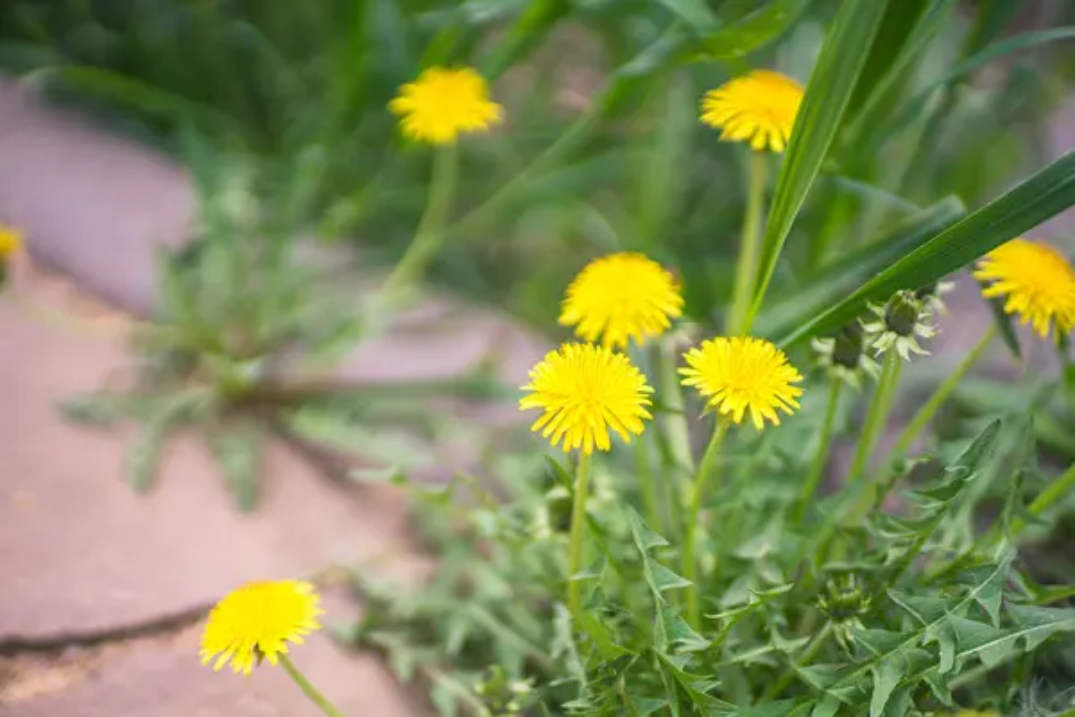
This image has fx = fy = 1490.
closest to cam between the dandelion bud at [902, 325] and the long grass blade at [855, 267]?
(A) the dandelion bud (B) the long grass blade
(A) the dandelion bud
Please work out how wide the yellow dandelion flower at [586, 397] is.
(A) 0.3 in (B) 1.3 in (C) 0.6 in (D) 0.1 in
(B) 1.3 in
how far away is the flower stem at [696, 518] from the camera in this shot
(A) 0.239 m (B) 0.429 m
(B) 0.429 m
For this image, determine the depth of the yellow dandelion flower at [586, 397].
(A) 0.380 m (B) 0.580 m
(A) 0.380 m
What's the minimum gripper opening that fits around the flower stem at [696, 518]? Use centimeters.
0.3 cm.
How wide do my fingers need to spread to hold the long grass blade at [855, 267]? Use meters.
0.009 m.
